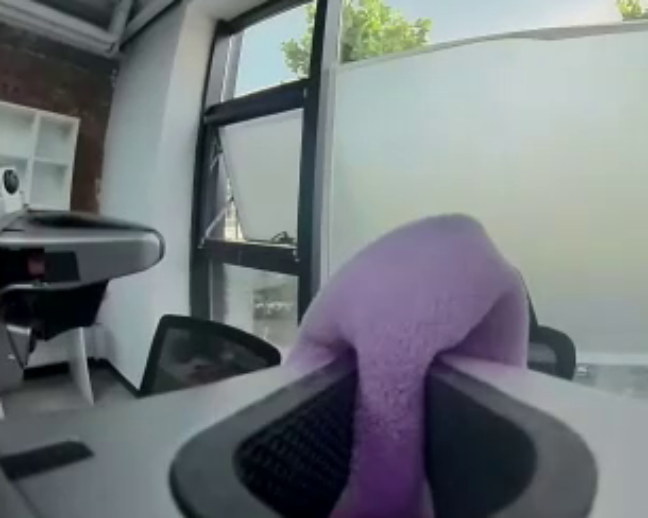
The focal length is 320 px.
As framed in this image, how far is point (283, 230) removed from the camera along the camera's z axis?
1.797m

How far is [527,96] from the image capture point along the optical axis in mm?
912

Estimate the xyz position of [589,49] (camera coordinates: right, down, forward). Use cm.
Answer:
(93.1, -72.1, 73.7)

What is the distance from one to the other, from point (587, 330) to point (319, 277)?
3.644 ft

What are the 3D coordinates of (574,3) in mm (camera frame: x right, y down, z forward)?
(939, -962, 743)

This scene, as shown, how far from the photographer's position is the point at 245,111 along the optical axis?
1716 mm

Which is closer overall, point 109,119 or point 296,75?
point 296,75

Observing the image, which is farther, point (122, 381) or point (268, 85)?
point (122, 381)

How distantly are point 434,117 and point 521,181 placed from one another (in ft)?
1.429

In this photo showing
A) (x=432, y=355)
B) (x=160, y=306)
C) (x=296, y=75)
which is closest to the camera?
(x=432, y=355)

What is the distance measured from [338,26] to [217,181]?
1.219m

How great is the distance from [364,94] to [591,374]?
1.504m

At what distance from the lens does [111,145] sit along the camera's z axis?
2.334 m

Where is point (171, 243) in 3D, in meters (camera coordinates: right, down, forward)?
(-0.934, -0.075, 1.941)

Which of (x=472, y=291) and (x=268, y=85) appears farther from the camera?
(x=268, y=85)

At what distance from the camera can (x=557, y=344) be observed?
2.011ft

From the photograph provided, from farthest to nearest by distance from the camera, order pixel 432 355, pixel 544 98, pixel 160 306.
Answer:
pixel 160 306
pixel 544 98
pixel 432 355

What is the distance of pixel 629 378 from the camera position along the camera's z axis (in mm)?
844

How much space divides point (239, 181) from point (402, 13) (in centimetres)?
135.1

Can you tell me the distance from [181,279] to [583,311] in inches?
82.39

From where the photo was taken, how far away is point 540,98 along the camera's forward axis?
0.885 metres

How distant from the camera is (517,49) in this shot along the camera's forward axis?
90.0cm

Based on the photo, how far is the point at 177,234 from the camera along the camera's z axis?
196.7 cm
